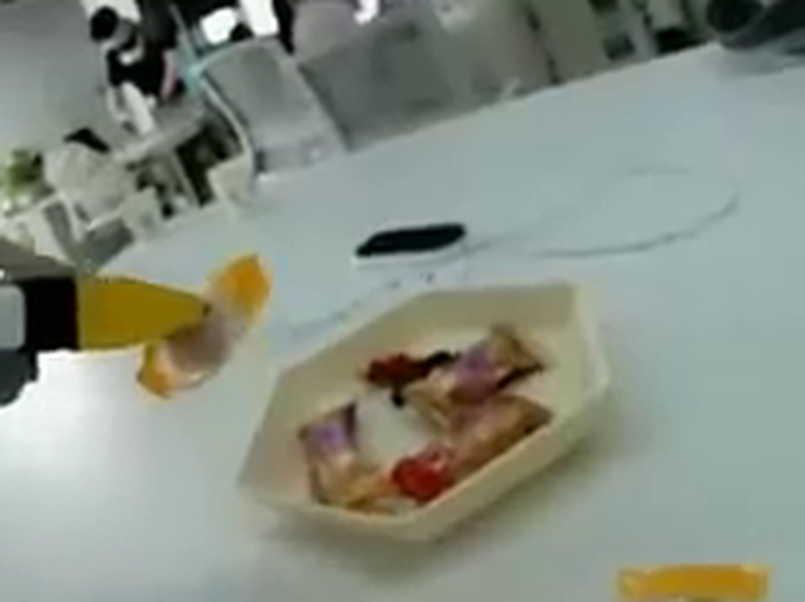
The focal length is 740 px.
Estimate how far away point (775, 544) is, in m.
0.24
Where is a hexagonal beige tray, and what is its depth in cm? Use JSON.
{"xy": [547, 316], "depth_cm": 42.9}
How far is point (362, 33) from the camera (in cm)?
184.5
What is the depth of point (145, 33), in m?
3.89
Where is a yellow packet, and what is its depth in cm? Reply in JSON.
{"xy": [180, 362], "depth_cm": 26.5}
